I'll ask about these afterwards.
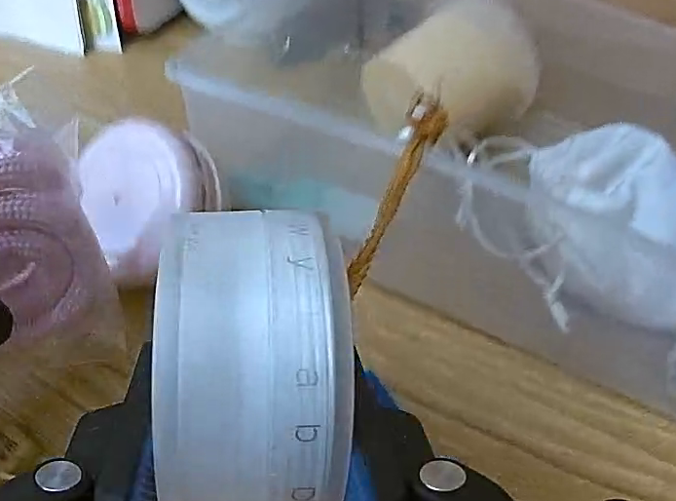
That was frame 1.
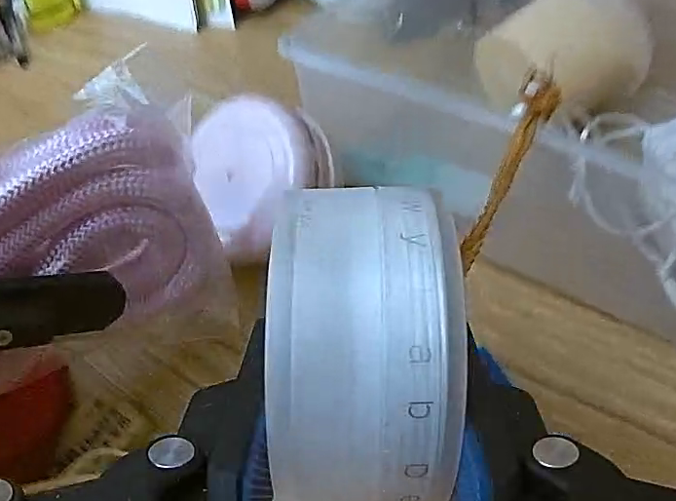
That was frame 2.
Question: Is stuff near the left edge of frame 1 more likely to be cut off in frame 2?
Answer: no

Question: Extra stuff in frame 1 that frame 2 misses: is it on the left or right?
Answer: right

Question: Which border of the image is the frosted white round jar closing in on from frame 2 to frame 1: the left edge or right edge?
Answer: left edge

